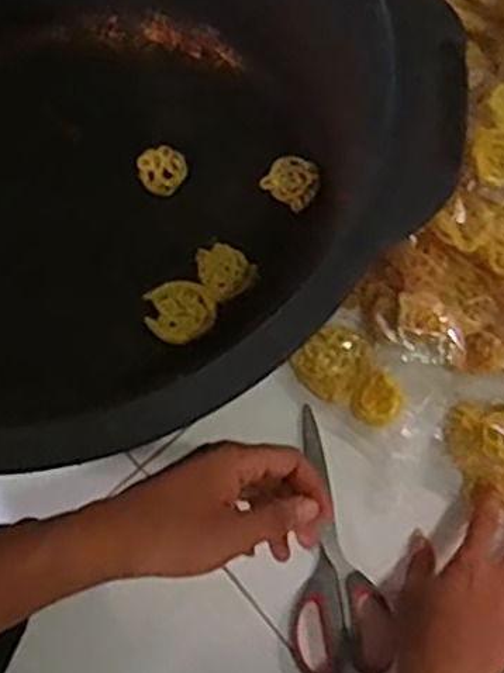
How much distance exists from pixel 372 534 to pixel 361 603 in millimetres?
52

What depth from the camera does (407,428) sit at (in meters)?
0.704

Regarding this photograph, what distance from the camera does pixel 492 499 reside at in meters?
0.656

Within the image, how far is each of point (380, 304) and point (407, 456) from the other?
0.126m

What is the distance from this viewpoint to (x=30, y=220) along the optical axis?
78.3 centimetres

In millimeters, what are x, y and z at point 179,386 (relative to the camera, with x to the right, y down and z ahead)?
(-42, 29, 513)

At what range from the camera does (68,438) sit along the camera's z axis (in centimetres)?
50.7

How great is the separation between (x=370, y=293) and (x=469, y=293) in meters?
0.080

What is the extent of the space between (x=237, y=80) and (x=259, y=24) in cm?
6.0

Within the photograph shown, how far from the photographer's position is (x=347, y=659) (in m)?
0.662

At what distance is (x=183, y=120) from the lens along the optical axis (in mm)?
788

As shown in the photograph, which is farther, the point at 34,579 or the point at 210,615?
the point at 210,615

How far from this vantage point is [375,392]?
0.708 meters

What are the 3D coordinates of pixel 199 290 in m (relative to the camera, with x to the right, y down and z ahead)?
(-0.044, -0.039, 0.732)

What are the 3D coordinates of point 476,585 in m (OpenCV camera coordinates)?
(0.152, 0.167, 0.600)

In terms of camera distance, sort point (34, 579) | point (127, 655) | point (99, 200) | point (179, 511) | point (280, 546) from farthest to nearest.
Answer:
point (99, 200), point (127, 655), point (280, 546), point (179, 511), point (34, 579)

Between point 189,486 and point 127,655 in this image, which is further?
point 127,655

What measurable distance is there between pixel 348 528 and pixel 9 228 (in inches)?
15.47

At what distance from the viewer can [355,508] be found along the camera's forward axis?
694mm

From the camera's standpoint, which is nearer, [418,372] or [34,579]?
[34,579]

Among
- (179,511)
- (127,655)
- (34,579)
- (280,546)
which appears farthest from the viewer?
(127,655)

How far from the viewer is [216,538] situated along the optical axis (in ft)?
1.588

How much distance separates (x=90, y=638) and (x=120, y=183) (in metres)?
0.383
